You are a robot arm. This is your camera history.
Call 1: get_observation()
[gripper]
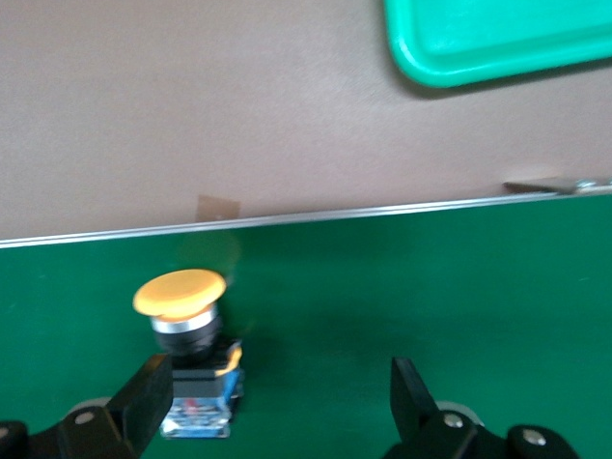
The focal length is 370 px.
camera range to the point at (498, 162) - 235 millimeters.
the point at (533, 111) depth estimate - 228 millimeters.
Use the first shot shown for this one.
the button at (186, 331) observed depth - 175 millimeters.
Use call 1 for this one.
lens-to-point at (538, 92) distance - 226 millimeters.
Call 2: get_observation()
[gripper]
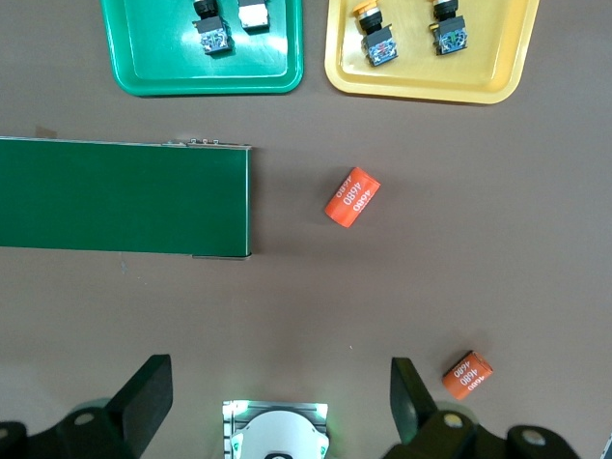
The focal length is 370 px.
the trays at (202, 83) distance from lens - 511 millimeters.
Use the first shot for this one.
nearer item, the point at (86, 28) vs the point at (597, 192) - The point at (597, 192).
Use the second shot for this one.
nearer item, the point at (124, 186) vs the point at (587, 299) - The point at (124, 186).
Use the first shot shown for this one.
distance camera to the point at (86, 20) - 239 millimeters.
